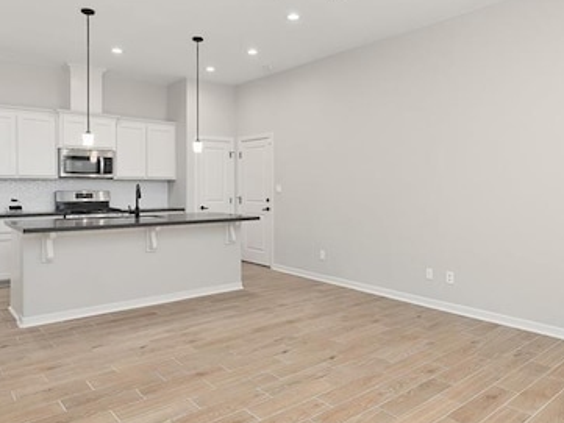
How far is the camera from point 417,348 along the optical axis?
3565 millimetres

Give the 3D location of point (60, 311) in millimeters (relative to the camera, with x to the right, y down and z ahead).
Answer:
(-2168, 975, 4307)

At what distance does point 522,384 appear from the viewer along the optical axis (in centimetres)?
294

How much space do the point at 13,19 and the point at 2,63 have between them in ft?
5.96

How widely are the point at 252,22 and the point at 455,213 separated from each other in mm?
3002

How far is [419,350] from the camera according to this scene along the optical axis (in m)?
3.53

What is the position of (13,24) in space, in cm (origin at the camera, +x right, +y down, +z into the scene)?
(-296, -207, 475)

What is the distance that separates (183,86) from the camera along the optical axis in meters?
7.15

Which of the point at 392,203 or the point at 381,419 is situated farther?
the point at 392,203

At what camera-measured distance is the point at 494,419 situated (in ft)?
8.25

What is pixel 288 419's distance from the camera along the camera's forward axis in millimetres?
2522

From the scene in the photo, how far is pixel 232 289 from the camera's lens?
5.52m

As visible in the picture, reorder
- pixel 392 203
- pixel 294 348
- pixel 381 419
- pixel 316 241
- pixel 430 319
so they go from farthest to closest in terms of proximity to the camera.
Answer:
pixel 316 241
pixel 392 203
pixel 430 319
pixel 294 348
pixel 381 419

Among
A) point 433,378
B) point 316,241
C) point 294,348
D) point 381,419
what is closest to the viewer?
point 381,419

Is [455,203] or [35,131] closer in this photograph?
[455,203]

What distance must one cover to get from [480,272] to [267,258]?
11.8 feet

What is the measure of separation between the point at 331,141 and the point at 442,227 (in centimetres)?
198

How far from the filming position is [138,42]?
5388 millimetres

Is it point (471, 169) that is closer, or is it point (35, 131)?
point (471, 169)

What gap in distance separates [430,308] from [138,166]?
16.0 ft

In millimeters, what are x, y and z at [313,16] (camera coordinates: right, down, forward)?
(331, -2057, 4509)

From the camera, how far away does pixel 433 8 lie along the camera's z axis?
4.27 metres

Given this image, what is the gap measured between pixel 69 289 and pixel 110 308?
1.50 ft
